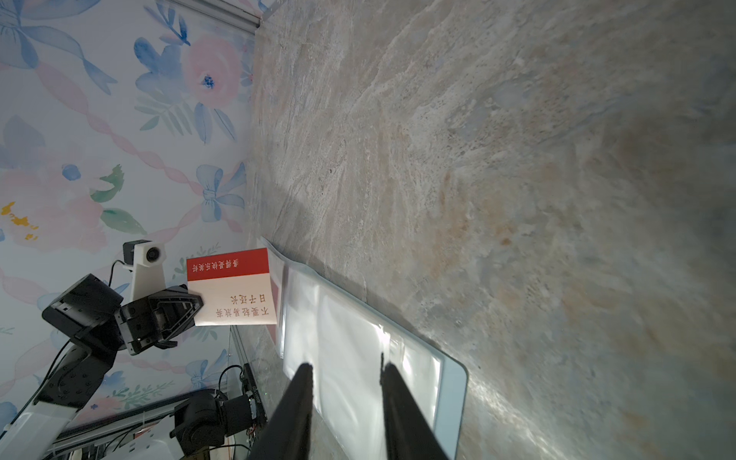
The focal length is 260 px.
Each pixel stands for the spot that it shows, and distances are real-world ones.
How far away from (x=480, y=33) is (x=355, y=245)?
18.9 centimetres

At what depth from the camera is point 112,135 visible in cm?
54.4

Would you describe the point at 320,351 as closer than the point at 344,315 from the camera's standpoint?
No

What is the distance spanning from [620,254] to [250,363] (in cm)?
69.7

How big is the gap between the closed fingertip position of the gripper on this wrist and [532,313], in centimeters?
11.0

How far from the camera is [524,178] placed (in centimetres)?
14.5

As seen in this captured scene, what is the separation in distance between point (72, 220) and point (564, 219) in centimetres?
81.3

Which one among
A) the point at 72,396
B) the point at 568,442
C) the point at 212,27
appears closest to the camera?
the point at 568,442

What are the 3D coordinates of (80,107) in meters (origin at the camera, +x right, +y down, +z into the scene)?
(-0.537, -0.227, 0.507)

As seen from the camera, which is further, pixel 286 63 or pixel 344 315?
pixel 286 63

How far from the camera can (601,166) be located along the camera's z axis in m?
0.12

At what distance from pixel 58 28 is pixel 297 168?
0.53 meters

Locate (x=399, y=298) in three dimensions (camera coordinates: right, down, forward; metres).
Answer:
(0.041, 0.055, 0.223)

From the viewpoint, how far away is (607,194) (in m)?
0.12

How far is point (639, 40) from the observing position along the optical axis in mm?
109

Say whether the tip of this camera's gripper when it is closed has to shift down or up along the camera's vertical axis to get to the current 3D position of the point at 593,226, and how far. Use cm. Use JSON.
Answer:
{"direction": "up", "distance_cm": 5.2}

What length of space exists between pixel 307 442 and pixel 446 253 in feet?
0.46

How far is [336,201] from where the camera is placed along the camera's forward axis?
304 mm

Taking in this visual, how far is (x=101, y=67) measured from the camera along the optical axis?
50.9cm

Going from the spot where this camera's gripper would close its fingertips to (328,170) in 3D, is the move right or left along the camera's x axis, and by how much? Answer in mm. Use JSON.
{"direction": "left", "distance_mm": 30}

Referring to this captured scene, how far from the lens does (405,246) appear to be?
217 millimetres

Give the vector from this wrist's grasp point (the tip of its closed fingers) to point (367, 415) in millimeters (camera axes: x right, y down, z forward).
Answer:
(14, 117, 155)

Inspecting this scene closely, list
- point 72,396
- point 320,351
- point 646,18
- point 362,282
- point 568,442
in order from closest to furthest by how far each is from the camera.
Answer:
point 646,18
point 568,442
point 362,282
point 320,351
point 72,396

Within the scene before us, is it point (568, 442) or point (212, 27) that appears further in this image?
point (212, 27)

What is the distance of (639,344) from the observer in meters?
0.11

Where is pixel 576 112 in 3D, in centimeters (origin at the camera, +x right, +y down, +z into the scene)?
(11.0, -5.4, 12.6)

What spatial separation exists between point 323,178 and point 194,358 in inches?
30.65
